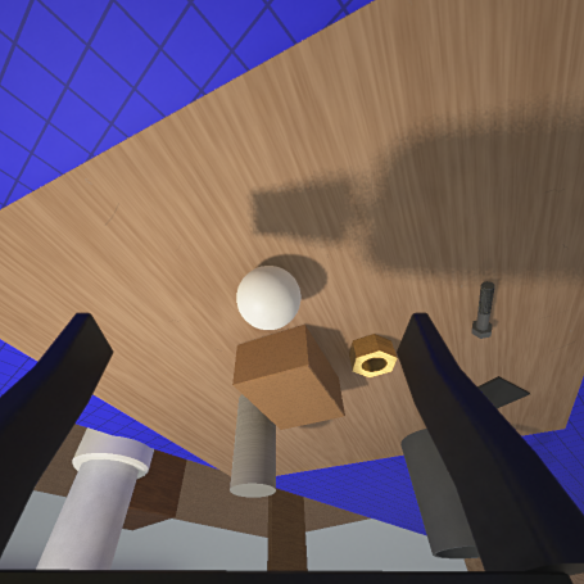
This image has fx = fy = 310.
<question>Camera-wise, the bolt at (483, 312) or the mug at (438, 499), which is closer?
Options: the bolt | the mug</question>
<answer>the bolt</answer>
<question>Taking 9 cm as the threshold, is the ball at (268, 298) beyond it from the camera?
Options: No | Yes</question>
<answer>Yes</answer>
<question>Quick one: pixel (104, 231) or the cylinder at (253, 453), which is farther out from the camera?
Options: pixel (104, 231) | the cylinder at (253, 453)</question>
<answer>the cylinder at (253, 453)</answer>
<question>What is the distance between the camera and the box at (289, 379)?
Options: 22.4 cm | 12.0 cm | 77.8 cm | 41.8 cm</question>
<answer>22.4 cm</answer>
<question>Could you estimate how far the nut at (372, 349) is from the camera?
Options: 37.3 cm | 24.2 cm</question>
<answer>24.2 cm</answer>
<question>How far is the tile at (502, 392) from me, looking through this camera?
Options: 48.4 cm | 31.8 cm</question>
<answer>31.8 cm</answer>
